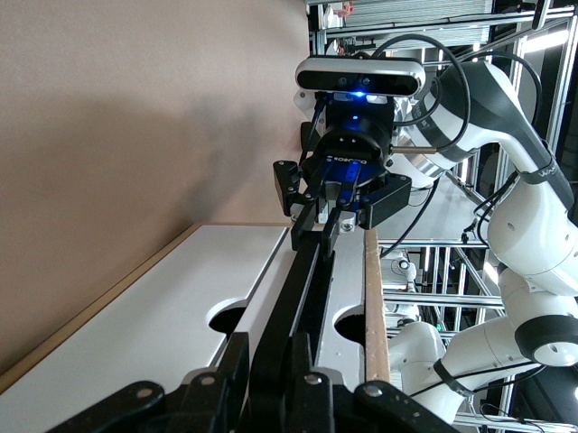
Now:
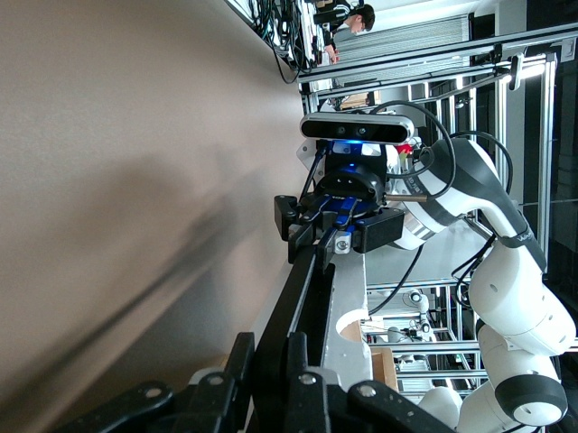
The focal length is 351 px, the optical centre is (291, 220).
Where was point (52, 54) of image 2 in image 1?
out of view
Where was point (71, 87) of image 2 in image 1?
out of view
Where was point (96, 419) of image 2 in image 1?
on the gripper
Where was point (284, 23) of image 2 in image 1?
out of view
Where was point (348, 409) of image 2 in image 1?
on the gripper
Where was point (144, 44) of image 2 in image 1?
out of view
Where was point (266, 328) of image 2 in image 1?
on the gripper
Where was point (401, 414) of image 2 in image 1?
on the gripper
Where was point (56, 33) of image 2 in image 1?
out of view
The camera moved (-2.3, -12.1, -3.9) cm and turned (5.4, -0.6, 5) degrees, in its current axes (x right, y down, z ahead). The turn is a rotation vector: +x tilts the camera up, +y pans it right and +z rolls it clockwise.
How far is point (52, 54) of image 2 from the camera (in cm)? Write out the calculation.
In image 1: out of view, so can't triangulate
Depth by eye: about 22.7 cm
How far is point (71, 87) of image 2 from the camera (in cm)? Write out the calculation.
In image 1: out of view, so can't triangulate
Depth by eye: about 24.0 cm
